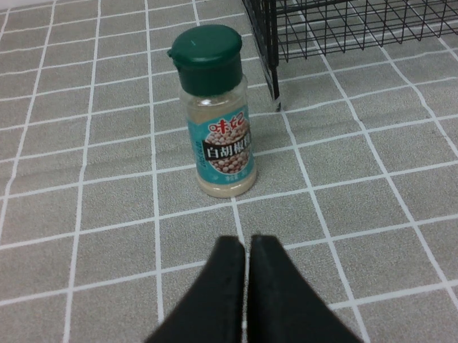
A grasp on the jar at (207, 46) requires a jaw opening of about 3.4 cm.
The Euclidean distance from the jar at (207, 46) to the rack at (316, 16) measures 23.8 cm.
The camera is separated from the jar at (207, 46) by 25.6 cm.
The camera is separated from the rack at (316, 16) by 46.7 cm.
